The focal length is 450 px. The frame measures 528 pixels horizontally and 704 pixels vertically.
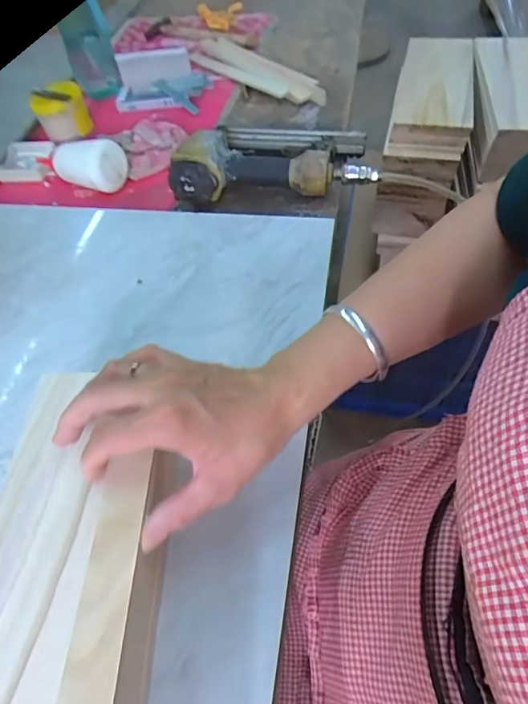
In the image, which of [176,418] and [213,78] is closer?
[176,418]

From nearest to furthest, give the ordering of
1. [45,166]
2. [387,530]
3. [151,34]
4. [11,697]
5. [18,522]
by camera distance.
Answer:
1. [11,697]
2. [18,522]
3. [387,530]
4. [45,166]
5. [151,34]

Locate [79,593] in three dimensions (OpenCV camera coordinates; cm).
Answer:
(-10.7, 14.0, 26.1)

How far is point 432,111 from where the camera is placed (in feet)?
1.969

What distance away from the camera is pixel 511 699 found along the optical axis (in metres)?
0.151

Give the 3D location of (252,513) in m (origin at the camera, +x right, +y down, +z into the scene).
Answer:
(-0.009, 0.122, 0.339)

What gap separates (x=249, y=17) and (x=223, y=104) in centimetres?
35.0

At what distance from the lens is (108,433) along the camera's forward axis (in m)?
0.274

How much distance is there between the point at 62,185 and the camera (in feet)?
2.162

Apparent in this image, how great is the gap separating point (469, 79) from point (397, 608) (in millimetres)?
714

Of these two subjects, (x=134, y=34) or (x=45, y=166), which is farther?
(x=134, y=34)

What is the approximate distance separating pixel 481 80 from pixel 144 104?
20.95 inches

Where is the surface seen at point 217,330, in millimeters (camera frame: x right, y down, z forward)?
(-46, -21, 445)

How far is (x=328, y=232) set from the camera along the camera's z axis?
520 millimetres

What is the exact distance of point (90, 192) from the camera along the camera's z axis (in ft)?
2.078

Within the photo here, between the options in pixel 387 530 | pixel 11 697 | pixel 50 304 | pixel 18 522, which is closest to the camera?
pixel 11 697

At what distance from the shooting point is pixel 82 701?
0.233m

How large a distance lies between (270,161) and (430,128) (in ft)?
0.738

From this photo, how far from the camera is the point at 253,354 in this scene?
0.431 meters

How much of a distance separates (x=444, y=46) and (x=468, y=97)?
206mm

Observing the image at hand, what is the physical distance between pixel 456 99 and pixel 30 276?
60.1 cm

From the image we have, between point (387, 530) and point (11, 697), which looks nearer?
point (11, 697)

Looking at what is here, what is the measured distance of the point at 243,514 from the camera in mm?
338
